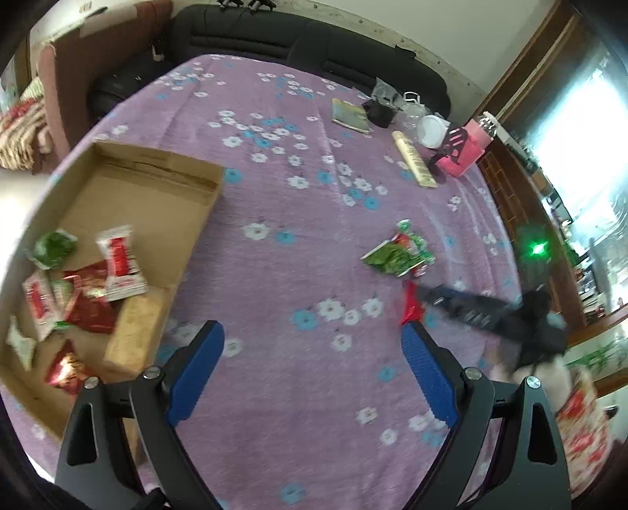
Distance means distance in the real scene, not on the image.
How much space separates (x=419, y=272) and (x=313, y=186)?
17.6 centimetres

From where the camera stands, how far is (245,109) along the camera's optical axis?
13.46 inches

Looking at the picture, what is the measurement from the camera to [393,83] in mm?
1078

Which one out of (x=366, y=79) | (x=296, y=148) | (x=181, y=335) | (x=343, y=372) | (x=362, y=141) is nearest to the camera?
(x=181, y=335)

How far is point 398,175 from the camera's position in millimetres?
385

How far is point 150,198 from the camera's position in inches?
8.45

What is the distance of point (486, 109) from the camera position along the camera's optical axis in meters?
1.04

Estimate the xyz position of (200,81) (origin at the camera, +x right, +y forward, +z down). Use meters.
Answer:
(-0.224, 0.351, -0.359)

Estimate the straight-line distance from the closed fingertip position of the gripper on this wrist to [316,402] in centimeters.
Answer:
10.6

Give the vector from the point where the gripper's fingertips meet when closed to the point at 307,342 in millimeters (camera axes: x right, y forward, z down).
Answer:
(-4, 79, 41)

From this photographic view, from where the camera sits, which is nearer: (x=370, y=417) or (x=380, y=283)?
(x=370, y=417)

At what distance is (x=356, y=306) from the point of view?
24.3 centimetres

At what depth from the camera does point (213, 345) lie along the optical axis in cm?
10.1

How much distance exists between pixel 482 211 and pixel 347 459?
53.5 cm

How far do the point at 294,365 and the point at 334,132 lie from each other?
14.53 inches

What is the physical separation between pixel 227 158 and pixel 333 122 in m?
0.23

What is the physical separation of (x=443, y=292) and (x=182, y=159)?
0.30 metres

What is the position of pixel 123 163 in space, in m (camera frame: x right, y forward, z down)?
(-0.231, 0.210, -0.116)

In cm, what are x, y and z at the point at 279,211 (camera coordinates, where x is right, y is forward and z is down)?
(-3.6, 26.5, -5.3)

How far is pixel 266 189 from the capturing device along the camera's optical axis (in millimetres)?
273

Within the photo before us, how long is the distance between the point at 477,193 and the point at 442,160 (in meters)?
0.12

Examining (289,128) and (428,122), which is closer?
(289,128)

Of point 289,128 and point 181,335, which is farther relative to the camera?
point 289,128

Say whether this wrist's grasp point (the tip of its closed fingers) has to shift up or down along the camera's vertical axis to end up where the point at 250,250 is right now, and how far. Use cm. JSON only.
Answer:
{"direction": "up", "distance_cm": 4.3}

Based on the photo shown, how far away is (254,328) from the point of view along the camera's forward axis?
7.88 inches

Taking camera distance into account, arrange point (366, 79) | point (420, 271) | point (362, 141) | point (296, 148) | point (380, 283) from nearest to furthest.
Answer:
1. point (380, 283)
2. point (420, 271)
3. point (296, 148)
4. point (362, 141)
5. point (366, 79)

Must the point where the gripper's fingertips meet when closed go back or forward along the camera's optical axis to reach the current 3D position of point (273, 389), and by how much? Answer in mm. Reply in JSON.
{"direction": "forward", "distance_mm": 49}
